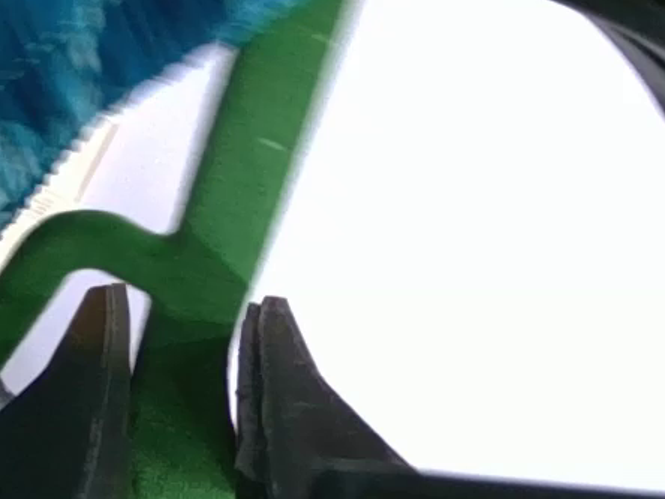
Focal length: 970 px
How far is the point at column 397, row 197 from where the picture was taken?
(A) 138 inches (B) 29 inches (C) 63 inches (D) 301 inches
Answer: B
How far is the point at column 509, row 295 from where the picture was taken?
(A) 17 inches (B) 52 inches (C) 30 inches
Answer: C
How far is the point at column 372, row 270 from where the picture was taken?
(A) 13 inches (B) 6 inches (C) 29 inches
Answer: C
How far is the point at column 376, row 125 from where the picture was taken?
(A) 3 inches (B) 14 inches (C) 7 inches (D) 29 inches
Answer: D
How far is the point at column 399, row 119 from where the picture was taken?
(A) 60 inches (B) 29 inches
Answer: B
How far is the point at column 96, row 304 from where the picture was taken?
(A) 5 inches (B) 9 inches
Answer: A
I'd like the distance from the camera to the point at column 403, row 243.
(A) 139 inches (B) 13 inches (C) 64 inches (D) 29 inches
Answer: D
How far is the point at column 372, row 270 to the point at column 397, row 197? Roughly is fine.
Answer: 2 inches
